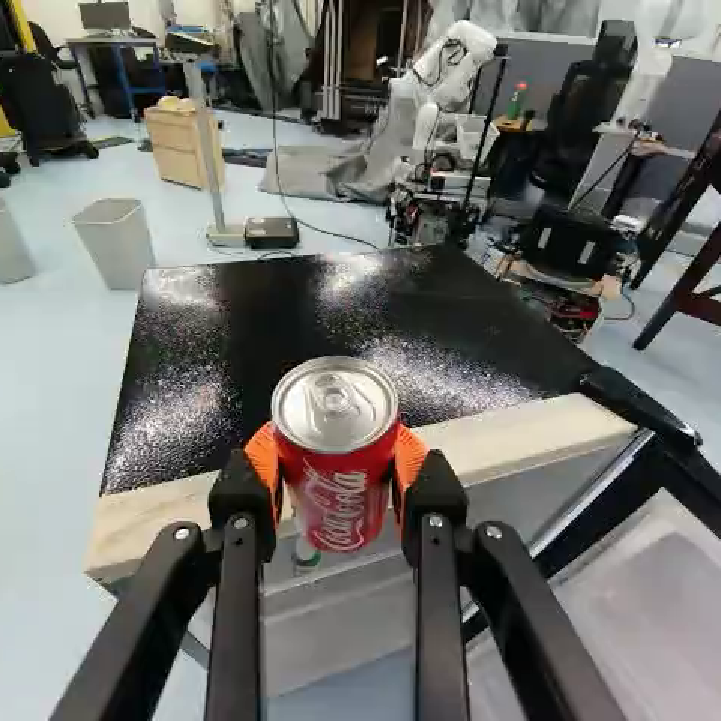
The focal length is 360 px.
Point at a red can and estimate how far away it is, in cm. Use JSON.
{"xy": [335, 404], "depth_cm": 16.4}
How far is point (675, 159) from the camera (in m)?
2.28
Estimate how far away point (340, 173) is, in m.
3.32
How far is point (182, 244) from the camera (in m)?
2.36
